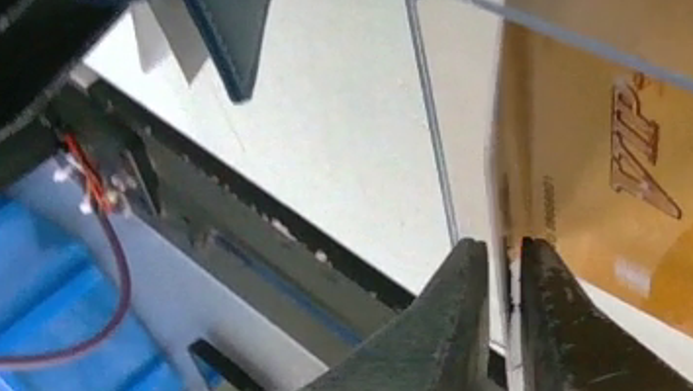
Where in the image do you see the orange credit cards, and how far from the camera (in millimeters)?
(670, 133), 139 millimeters

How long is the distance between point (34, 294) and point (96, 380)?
11.1cm

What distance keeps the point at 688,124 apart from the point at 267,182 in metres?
0.281

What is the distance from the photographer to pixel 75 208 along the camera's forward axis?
70.2 cm

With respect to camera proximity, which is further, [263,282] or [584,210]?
[263,282]

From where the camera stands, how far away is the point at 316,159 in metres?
0.346

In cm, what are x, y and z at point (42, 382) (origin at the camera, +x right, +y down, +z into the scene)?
(-25.0, 15.7, 77.7)

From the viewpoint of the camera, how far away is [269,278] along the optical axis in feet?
1.557

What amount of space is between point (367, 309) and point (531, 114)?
0.262 metres

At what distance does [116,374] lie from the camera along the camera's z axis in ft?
2.701

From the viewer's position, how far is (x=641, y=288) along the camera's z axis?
0.173 m

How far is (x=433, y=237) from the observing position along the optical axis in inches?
12.52

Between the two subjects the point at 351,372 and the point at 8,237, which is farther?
the point at 8,237

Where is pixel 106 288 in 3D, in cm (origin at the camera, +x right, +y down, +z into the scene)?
(-20.3, 8.0, 79.1)

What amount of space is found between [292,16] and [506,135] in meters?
0.142

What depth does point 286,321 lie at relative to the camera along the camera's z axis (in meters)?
0.499

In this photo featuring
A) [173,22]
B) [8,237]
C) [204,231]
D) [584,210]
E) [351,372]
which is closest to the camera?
[351,372]

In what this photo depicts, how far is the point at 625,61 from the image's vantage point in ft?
0.438
